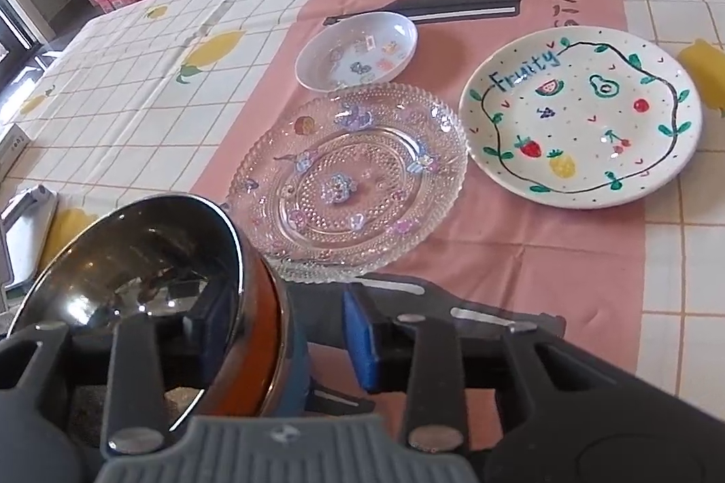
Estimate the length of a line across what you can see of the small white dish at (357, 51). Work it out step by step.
Physical span ≈ 9.5 cm
Opposite edges: (295, 62), (418, 39)
Span in the image = √((418 − 295)² + (62 − 39)²) = 125 px
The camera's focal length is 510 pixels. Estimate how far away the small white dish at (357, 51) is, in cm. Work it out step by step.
Depth = focal length × physical span ÷ span in the image = 510 × 9.5 ÷ 125 = 38.8 cm
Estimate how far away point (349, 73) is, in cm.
36.9
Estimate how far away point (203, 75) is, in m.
0.474
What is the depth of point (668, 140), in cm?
20.7
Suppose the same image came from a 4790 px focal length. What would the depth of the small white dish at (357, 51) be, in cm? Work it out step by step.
Depth = focal length × physical span ÷ span in the image = 4790 × 9.5 ÷ 125 = 364.0 cm
